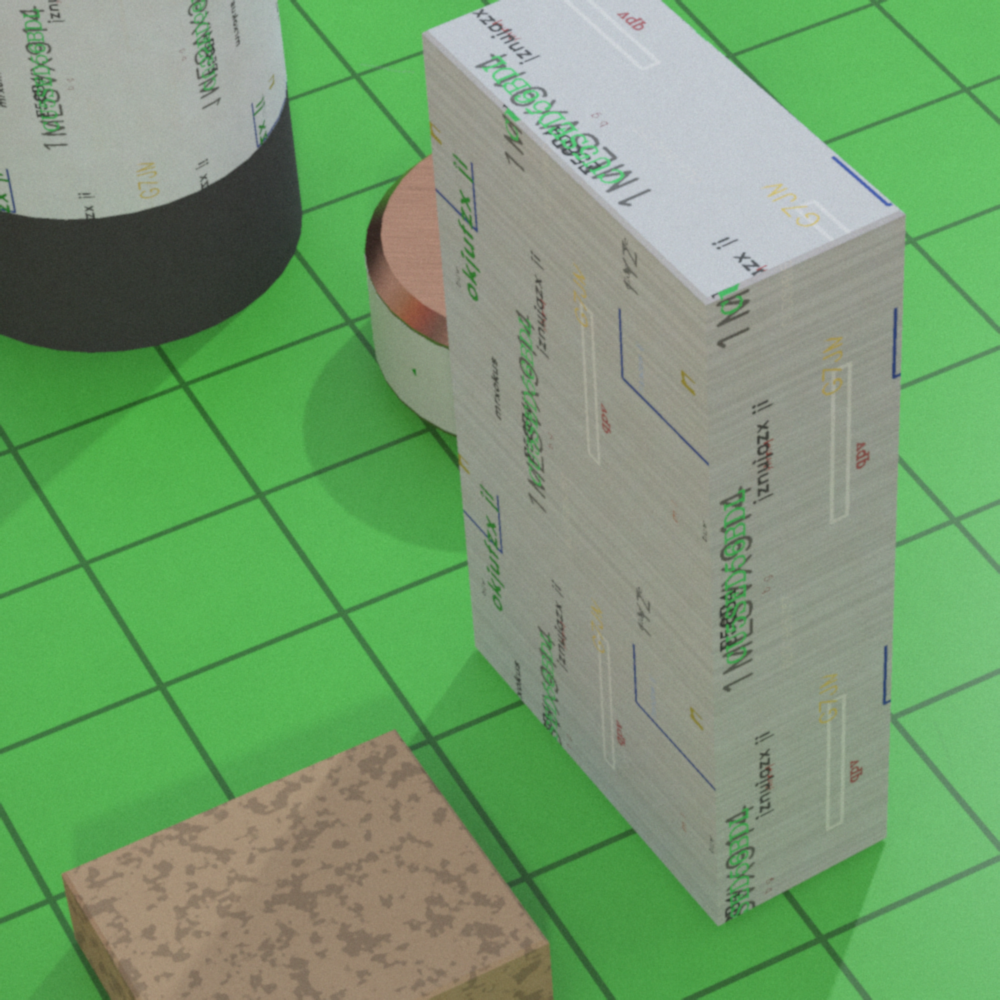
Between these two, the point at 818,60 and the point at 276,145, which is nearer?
the point at 276,145

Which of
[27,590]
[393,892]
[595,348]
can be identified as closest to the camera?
[595,348]

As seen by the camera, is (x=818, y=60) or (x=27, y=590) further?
(x=818, y=60)

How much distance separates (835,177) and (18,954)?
0.750 ft

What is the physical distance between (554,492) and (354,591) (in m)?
0.101

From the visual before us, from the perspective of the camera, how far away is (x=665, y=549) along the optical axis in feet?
2.079

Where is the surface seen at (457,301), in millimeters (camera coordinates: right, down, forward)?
(-8, -38, 673)

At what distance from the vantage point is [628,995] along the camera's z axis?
677 mm

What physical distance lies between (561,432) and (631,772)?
78 mm

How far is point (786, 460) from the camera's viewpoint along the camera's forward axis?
0.613 metres

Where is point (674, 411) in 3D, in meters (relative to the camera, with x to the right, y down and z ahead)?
(0.030, -0.015, 0.606)

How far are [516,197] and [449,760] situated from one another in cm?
14.4

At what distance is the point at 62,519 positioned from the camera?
78.1 cm

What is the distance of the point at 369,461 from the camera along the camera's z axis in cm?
78.9

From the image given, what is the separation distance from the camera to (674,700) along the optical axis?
2.164 ft

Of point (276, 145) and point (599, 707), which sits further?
point (276, 145)

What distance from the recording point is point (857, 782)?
684mm

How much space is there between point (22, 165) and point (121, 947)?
20.0 cm

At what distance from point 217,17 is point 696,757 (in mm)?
214

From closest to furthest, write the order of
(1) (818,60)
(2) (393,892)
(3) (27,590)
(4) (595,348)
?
(4) (595,348) < (2) (393,892) < (3) (27,590) < (1) (818,60)

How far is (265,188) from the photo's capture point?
2.680 ft

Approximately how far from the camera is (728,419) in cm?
59.8

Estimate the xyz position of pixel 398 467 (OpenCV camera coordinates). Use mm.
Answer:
(-23, -7, 787)
